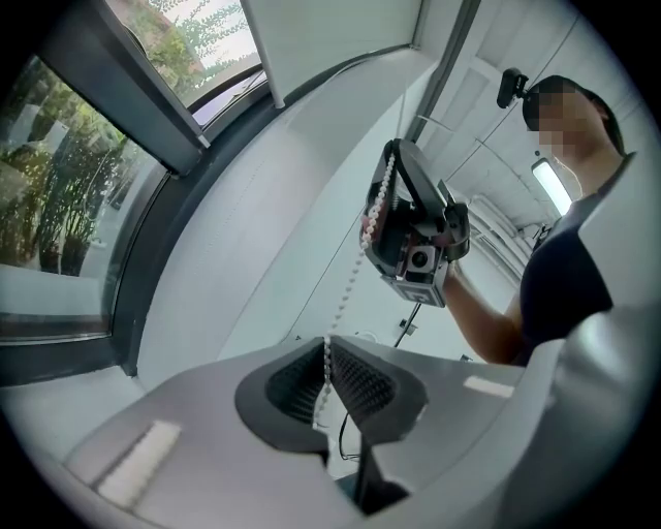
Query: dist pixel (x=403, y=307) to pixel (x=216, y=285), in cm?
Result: 187.2
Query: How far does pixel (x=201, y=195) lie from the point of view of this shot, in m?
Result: 0.266
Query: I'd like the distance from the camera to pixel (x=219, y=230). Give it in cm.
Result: 26.0
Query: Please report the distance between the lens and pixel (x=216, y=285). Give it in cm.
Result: 24.5
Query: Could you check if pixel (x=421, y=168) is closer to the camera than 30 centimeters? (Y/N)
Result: Y
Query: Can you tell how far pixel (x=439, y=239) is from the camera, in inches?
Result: 6.3
